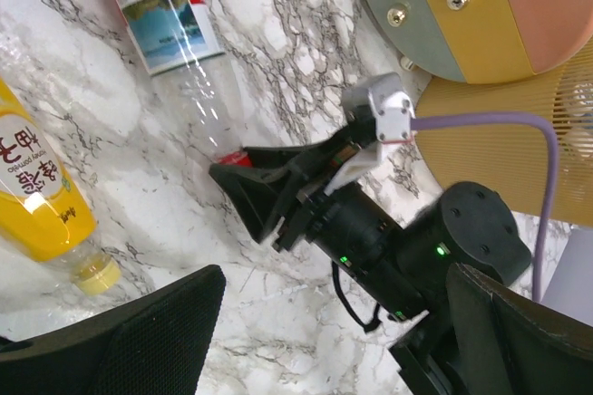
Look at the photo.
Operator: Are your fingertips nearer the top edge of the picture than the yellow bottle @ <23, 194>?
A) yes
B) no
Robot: B) no
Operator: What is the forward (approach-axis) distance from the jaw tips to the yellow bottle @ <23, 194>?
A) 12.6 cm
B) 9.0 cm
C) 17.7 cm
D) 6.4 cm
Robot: B) 9.0 cm
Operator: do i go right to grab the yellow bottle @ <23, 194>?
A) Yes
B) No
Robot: B) No
